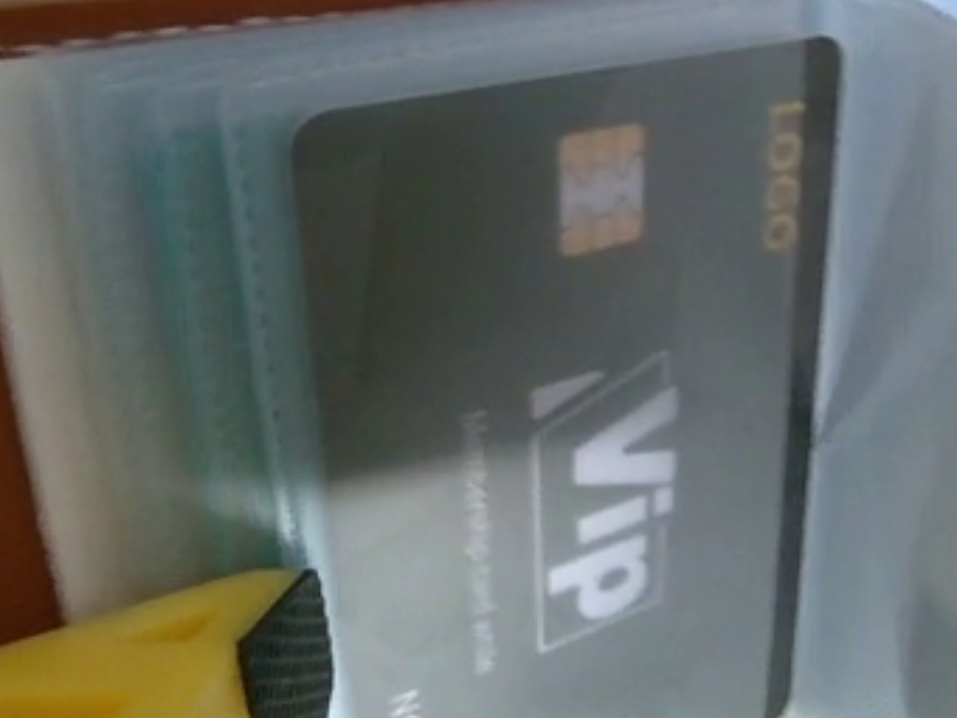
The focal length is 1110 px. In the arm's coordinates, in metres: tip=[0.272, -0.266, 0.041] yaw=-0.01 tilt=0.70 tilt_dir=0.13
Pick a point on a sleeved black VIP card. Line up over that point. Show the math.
Sleeved black VIP card: at (564, 387)
Where the gripper would land: (521, 544)
Offset right in the image ≈ 0.005 m
Offset up in the image ≈ 0.015 m
Image right, in the arm's axes = (cos(yaw), sin(yaw)) = (cos(-0.01), sin(-0.01)) = (1.000, -0.010)
Image up, in the arm's axes = (-sin(yaw), cos(yaw)) = (0.010, 1.000)
Move = offset right * image right + offset up * image up = 0.005 * (1.000, -0.010) + 0.015 * (0.010, 1.000) = (0.005, 0.015) m
Goal = tip + move = (0.272, -0.266) + (0.005, 0.015) = (0.277, -0.251) m
Length of the move = sqrt(0.005^2 + 0.015^2) = 0.016 m
Lined up already (within 0.02 m)? 0.016 < 0.02, so yes
